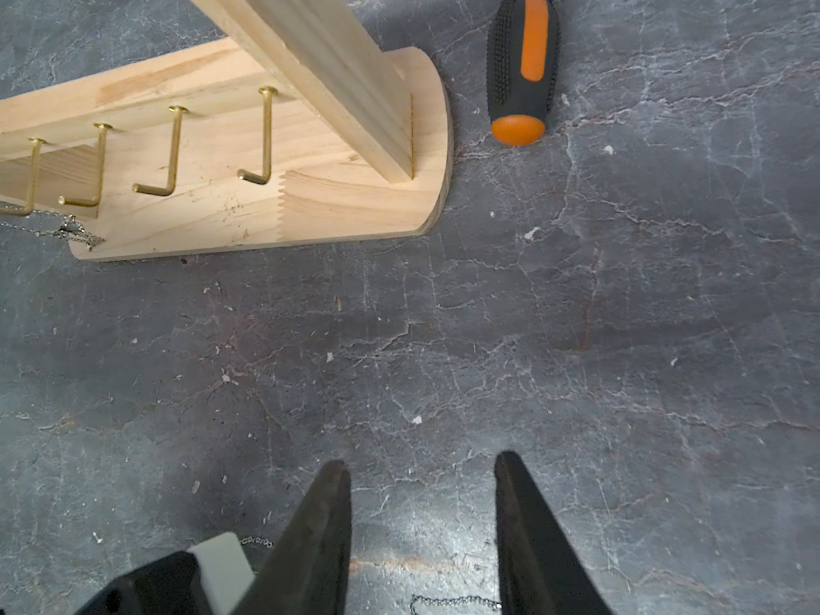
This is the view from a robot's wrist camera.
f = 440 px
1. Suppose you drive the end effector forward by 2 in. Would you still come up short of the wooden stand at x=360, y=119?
yes
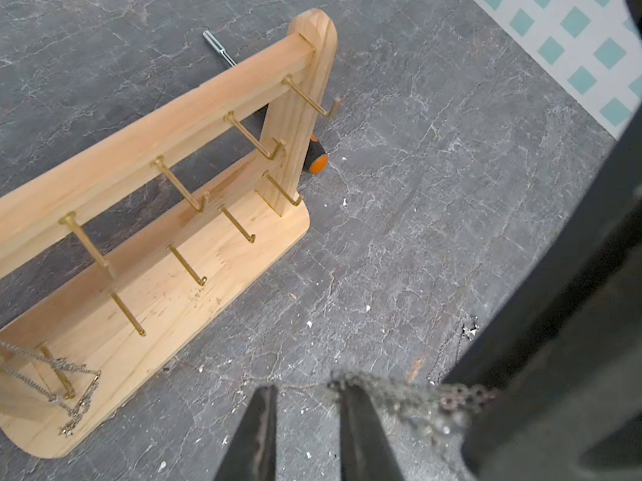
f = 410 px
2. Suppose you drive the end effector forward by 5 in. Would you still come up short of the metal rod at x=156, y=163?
no
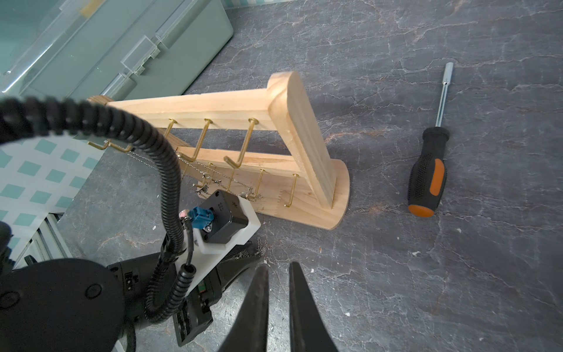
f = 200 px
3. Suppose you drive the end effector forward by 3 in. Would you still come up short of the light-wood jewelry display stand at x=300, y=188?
yes
